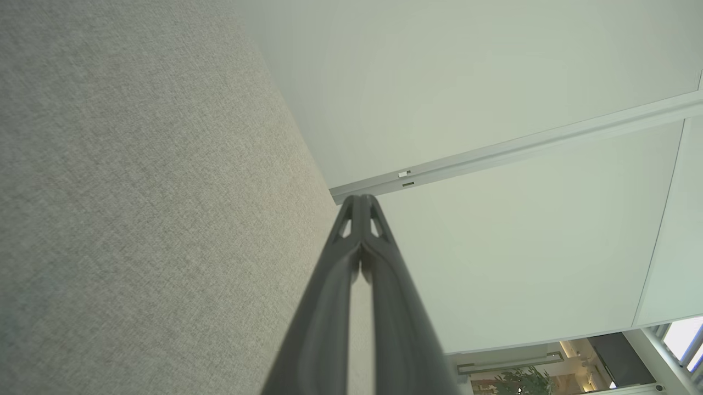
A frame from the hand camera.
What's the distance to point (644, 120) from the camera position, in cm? 65
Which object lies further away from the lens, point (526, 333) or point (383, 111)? point (526, 333)
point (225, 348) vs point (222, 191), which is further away point (222, 191)
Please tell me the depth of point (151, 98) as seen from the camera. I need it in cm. 18
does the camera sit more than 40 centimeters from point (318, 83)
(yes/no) yes
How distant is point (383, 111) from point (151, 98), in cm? 58
